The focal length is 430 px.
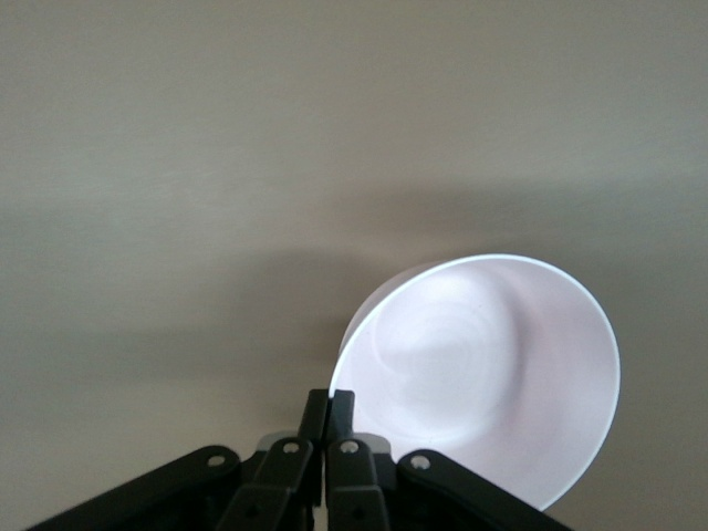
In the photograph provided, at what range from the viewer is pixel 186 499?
100mm

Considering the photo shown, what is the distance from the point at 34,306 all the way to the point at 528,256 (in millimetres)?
307

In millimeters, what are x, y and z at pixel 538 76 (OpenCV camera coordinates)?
(109, -116, 255)

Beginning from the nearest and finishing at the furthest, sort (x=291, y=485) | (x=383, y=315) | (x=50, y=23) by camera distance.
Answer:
(x=291, y=485), (x=383, y=315), (x=50, y=23)

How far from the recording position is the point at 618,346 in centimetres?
28.1

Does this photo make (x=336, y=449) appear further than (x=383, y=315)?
No

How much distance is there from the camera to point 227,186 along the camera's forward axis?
10.08 inches

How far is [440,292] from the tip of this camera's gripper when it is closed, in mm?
82

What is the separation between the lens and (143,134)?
0.819 ft

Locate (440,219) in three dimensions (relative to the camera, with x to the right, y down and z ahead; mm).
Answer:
(51, -31, 265)

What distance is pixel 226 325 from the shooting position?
26.7 cm

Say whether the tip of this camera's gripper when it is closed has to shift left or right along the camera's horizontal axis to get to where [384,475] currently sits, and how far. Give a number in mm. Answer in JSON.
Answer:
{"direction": "right", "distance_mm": 18}

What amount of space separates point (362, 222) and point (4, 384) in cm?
24.5

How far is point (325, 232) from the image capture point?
0.861 feet

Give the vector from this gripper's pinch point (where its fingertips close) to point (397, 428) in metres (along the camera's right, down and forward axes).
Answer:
(0.030, 0.014, 0.041)

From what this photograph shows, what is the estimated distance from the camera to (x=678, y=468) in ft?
0.965

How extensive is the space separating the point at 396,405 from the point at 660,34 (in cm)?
26.8

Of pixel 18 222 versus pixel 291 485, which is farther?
pixel 18 222

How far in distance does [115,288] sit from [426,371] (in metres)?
0.193

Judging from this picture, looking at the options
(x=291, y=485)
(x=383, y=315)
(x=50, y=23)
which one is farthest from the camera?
(x=50, y=23)

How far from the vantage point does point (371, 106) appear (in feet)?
0.831

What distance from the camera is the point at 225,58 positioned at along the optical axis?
0.806 ft

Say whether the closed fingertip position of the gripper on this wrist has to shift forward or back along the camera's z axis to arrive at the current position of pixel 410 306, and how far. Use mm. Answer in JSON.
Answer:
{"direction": "forward", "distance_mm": 40}

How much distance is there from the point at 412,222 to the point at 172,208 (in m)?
0.145

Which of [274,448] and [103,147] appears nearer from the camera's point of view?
[274,448]

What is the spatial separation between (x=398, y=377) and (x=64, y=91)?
0.808ft

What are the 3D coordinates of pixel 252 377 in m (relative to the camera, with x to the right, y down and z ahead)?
(-0.067, 0.068, 0.272)
